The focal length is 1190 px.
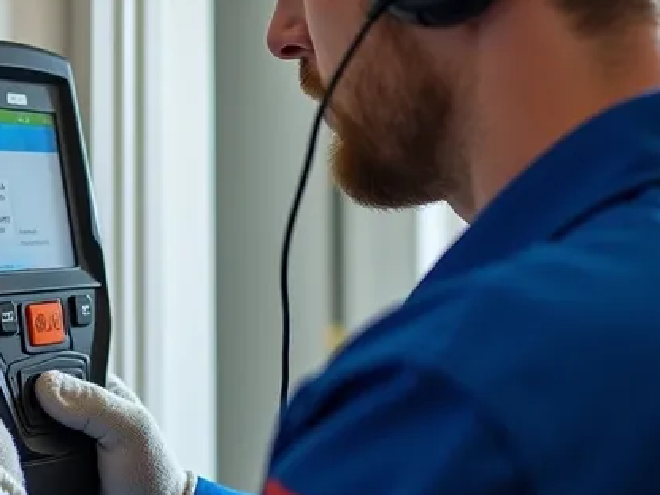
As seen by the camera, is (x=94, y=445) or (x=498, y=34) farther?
(x=94, y=445)

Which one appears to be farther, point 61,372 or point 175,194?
point 175,194

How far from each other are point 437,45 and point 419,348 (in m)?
0.22

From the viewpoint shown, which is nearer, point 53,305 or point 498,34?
point 498,34

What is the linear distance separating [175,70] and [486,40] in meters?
0.53

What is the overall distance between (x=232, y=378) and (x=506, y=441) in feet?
4.39

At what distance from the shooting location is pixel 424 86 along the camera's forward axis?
668mm

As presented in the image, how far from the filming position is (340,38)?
0.70 meters

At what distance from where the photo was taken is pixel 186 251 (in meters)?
1.13

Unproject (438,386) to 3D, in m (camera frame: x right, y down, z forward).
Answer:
(0.04, 0.06, 0.50)

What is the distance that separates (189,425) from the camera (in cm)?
114

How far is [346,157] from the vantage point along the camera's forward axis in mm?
727

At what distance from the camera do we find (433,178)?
0.70 metres

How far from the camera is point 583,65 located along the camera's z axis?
622 mm

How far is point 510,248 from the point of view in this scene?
1.96 feet

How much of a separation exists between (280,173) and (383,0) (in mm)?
1138

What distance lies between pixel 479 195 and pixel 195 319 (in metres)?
0.53

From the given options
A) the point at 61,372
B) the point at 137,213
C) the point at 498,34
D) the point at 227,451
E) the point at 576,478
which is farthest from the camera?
the point at 227,451

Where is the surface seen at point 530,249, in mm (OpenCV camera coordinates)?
(93, 1, 557)

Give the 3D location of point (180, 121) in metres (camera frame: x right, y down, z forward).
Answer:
(-0.14, -0.12, 1.12)

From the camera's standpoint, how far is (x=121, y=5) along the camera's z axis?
101 centimetres

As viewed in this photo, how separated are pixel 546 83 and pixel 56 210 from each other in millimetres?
393

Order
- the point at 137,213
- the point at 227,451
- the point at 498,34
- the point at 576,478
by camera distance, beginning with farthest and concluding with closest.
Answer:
the point at 227,451 → the point at 137,213 → the point at 498,34 → the point at 576,478
